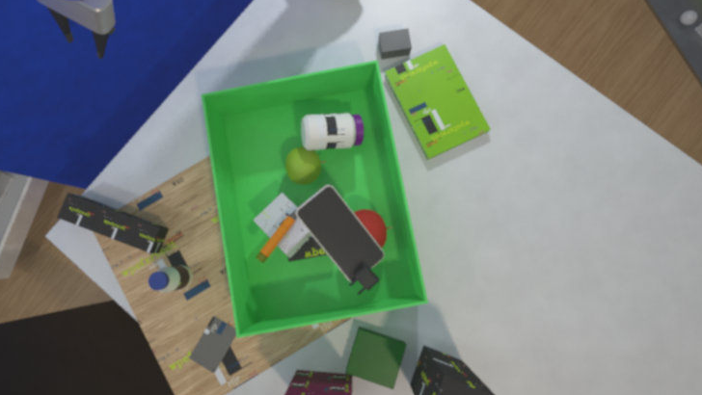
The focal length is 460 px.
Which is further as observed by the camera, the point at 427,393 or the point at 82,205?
the point at 82,205

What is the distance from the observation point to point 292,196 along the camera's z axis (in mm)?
848

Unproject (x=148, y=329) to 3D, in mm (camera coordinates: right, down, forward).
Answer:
(-370, 242, 827)

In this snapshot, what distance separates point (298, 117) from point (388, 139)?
7.47 inches

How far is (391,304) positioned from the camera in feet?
2.410

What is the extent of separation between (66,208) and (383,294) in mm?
595

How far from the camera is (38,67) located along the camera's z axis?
884 millimetres

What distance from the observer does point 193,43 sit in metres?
1.261

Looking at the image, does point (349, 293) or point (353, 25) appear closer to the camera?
point (349, 293)

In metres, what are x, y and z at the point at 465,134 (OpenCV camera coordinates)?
(0.209, -0.116, 0.842)

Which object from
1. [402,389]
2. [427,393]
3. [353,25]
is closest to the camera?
[427,393]

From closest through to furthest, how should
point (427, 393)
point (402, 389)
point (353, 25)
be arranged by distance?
point (427, 393)
point (402, 389)
point (353, 25)

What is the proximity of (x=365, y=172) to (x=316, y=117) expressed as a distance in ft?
0.486

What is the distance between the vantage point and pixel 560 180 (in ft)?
2.786

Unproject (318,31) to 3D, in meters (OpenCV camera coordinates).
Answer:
(-0.063, -0.327, 0.888)

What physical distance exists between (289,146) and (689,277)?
2.457 ft

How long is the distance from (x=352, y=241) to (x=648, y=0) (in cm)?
142.3

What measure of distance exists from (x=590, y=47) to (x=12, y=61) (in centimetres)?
158.8

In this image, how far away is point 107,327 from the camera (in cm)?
124.0

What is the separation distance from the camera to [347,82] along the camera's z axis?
81.7cm

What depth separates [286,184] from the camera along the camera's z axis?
0.851 metres

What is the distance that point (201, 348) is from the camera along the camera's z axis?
32.34 inches
